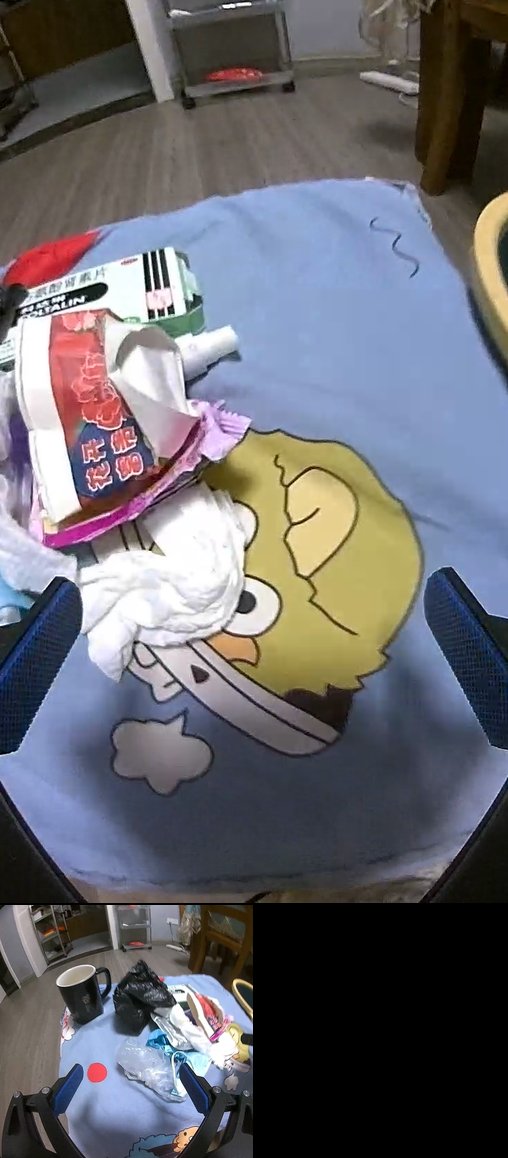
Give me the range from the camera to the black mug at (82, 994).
199 millimetres.
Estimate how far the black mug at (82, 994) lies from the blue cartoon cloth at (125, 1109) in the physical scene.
206 millimetres.
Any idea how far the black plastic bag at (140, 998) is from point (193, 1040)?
121 millimetres.
